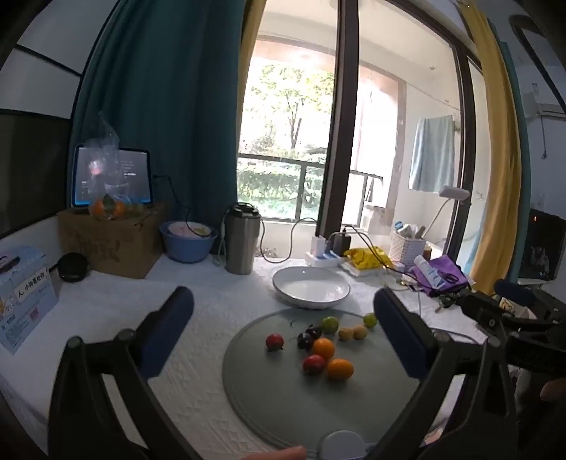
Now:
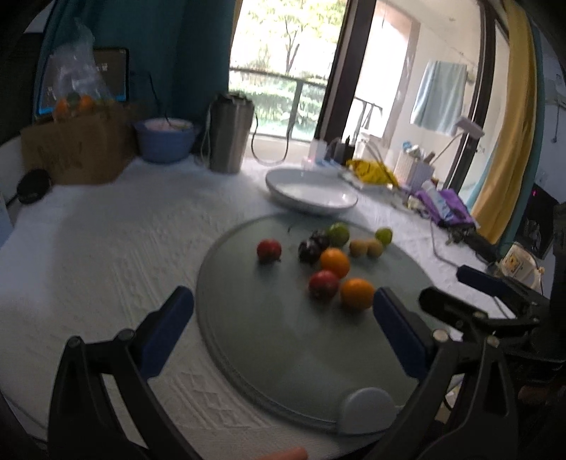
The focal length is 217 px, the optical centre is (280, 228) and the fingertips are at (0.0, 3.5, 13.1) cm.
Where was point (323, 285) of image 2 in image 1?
[313, 365]
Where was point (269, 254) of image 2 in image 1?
[274, 345]
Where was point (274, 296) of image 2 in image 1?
[279, 373]
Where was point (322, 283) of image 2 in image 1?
[312, 363]
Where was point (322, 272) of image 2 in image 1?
[312, 356]
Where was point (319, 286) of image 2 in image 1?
[310, 366]
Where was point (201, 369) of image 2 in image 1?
[227, 417]
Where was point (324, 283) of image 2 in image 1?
[314, 363]
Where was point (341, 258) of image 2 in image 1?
[329, 344]
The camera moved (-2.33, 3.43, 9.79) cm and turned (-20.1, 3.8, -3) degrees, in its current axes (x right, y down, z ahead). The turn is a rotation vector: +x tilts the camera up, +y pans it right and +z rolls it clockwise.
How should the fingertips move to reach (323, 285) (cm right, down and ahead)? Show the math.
In image 1: (313, 365)
Lens distortion: too large to triangulate
Depth ≈ 19.9 cm
Right of the camera ≈ 4.1 cm
Down from the camera ≈ 5.4 cm
From the fingertips = (right, down, depth) - fingertips = (4.1, 5.4, 19.9) - (0.0, 3.5, 13.1) = (4.1, 1.9, 6.8) cm
Between the fingers? no
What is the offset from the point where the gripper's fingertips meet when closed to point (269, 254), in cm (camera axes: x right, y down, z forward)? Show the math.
In image 1: (274, 345)
Lens distortion: large, but it mostly cancels out here
With the camera's turn undone = (274, 345) rotated by (20.1, -3.8, 3) degrees = (257, 259)
Shift in x = 257 - 269 = -12 px
Pixels from centre = 257 - 280 = -23 px
Depth = (focal length · move right - pixels from centre · move ahead) / shift = (217 · (-2.33) - (-23) · 9.79) / (-12) = (-505.61 - (-225.17)) / (-12) = -280.44 / (-12) = 23.4 cm
Right of the camera = (x - centre x) · depth / focal length = (269 - 280) · 23.4 / 217 = -1.2 cm
Down from the camera = (y - centre y) · depth / focal length = (254 - 228) · 23.4 / 217 = 2.8 cm
From the fingertips = (right, down, depth) - fingertips = (-1.2, 2.8, 23.4) - (0.0, 3.5, 13.1) = (-1.2, -0.7, 10.3) cm
Between the fingers? no
